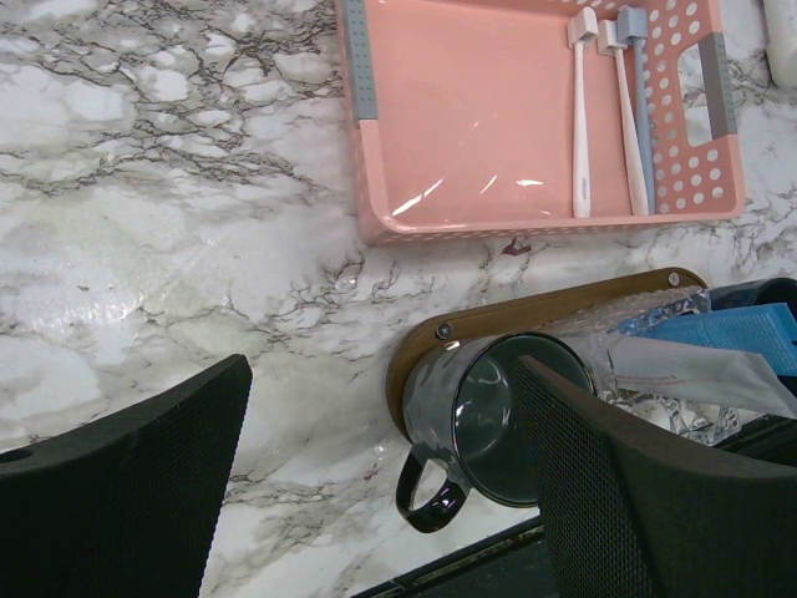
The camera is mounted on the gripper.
[INFO] lateral correction for the white toothbrush at (582, 28): Right by 6.2 inches
[INFO] forward gap from the fingertips along the tool axis to the white toothbrush at (582, 28): 14.0 inches
